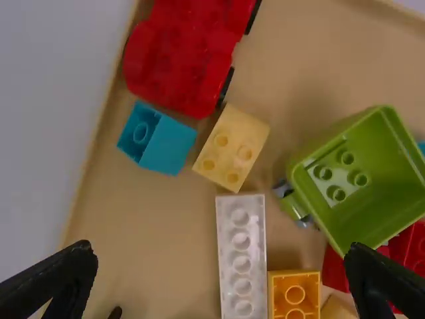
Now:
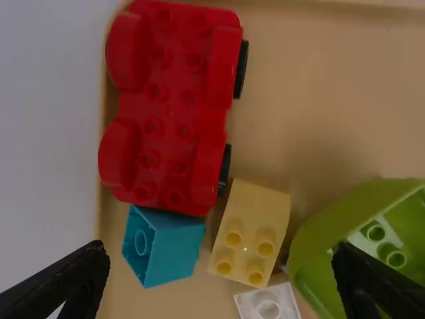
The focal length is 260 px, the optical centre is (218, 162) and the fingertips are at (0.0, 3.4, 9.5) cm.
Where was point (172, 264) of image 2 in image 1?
[166, 153]
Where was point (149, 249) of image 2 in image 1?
[150, 133]
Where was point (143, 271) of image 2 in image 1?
[141, 152]
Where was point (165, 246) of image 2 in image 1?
[165, 133]
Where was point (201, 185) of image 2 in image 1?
[205, 91]
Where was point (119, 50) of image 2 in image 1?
out of view
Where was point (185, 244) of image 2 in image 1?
[179, 142]
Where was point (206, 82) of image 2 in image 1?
[228, 9]
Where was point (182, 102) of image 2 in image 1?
[204, 20]
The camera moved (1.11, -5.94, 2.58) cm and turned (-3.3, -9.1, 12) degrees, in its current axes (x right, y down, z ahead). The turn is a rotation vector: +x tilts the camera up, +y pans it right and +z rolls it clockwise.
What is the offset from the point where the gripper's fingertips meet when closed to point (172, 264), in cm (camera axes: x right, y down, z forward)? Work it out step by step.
Same point in image 1: (166, 153)
Lens distortion: small
Corrected for the turn = (166, 153) rotated by (3.3, 9.1, -12) degrees = (205, 145)
Disparity in y = 145 - 264 = -119 px
Pixels from centre = 145 - 162 = -17 px
Depth = (focal length * move down - pixels from centre * move ahead) / disparity = (260 * (-5.94) - (-17) * 2.58) / (-119) = (-1544.4 - (-43.86)) / (-119) = -1500.54 / (-119) = 12.6 cm
Right of the camera = (x - centre x) * depth / focal length = (172 - 218) * 12.6 / 260 = -2.2 cm
Down from the camera = (y - centre y) * depth / focal length = (264 - 162) * 12.6 / 260 = 4.9 cm
Offset = (right, down, depth) - fingertips = (-2.2, 4.9, 12.6) - (0.0, 3.4, 9.5) = (-2.2, 1.5, 3.1) cm
If I closed now, would that point be between the fingertips? no
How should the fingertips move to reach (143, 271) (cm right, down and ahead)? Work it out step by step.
Same point in image 1: (141, 152)
Lens distortion: small
Corrected for the turn = (141, 152) rotated by (3.3, 9.1, -12) degrees = (182, 149)
Disparity in y = 149 - 271 = -122 px
Pixels from centre = 149 - 162 = -13 px
Depth = (focal length * move down - pixels from centre * move ahead) / disparity = (260 * (-5.94) - (-13) * 2.58) / (-122) = (-1544.4 - (-33.54)) / (-122) = -1510.86 / (-122) = 12.4 cm
Right of the camera = (x - centre x) * depth / focal length = (143 - 218) * 12.4 / 260 = -3.6 cm
Down from the camera = (y - centre y) * depth / focal length = (271 - 162) * 12.4 / 260 = 5.2 cm
Offset = (right, down, depth) - fingertips = (-3.6, 5.2, 12.4) - (0.0, 3.4, 9.5) = (-3.6, 1.8, 2.9) cm
If I closed now, would that point be between the fingertips? no
